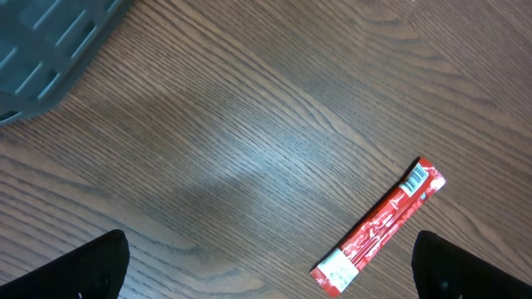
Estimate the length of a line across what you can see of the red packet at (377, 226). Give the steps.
True size: about 2.8 cm
Endpoints: (367, 216), (389, 238)
Size in the image = sqrt((389 - 367)^2 + (238 - 216)^2) = 31 px
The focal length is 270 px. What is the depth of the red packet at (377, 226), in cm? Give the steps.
Distance from the camera = focal length * true size / size in the image = 270 * 2.8 / 31 = 24.4 cm
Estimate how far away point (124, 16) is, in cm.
21.1
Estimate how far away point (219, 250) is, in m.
0.22
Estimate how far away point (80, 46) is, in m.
0.16
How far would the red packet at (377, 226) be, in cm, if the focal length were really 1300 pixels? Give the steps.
Distance from the camera = focal length * true size / size in the image = 1300 * 2.8 / 31 = 117.4 cm
